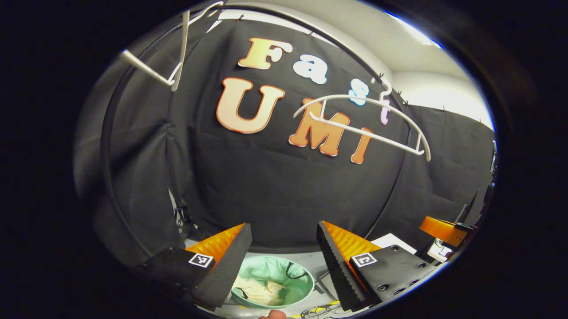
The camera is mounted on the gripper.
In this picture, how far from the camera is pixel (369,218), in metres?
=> 1.025 metres
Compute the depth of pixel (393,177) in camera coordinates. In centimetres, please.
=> 91.3 centimetres
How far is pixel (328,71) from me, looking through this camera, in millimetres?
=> 659 millimetres
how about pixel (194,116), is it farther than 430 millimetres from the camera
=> yes
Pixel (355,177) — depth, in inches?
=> 34.0 inches
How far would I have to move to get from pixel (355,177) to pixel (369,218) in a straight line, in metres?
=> 0.588 metres
